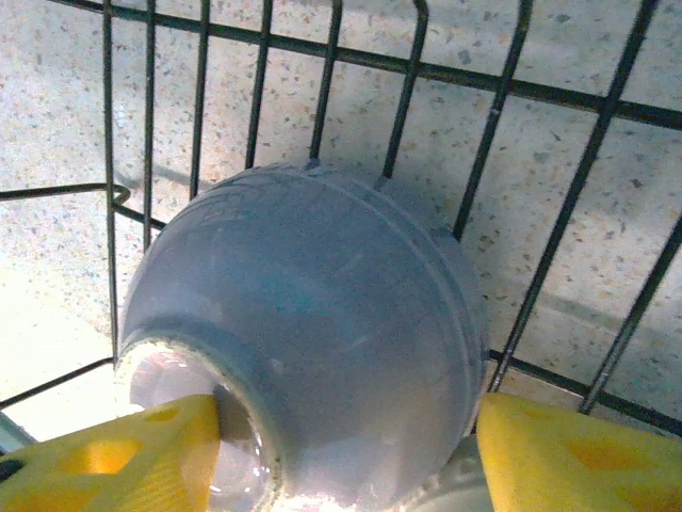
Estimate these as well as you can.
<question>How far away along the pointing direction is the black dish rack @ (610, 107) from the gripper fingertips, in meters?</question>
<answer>0.036</answer>
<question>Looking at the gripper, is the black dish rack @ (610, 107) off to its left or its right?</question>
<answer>right</answer>
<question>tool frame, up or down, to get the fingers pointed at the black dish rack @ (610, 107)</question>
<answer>up</answer>
